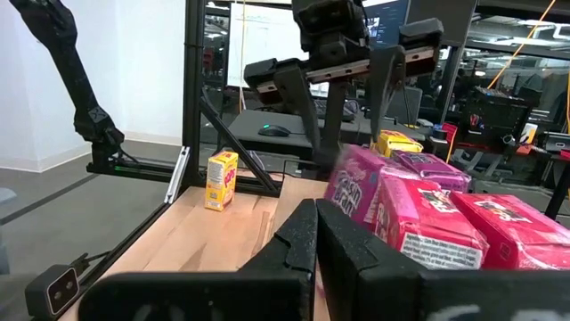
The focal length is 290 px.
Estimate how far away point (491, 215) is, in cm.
16.5
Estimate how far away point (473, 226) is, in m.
0.168
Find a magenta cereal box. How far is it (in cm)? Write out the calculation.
Pixel: (424, 164)
Edges: (402, 151), (467, 189)
Apparent span = sqrt((467 - 402)**2 + (189 - 151)**2) = 75 px
True span ~ 6.8 cm
Distance from the camera = focal length * true span / apparent span = 290 * 6.8 / 75 = 26.3 cm
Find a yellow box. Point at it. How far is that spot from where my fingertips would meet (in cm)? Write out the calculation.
Where the fingertips would meet: pixel (319, 210), depth ~ 10.9 cm
Yellow box: pixel (223, 161), depth ~ 63.9 cm
Forward = object depth - fingertip depth = 63.9 - 10.9 = 53.0 cm
Right of the fingertips ~ -16.1 cm
Down from the fingertips ~ -1.7 cm
Total distance = sqrt(forward**2 + right**2 + down**2) = sqrt(53.0**2 + (-16.1)**2 + (-1.7)**2) = 55.4 cm
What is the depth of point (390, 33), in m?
1.077
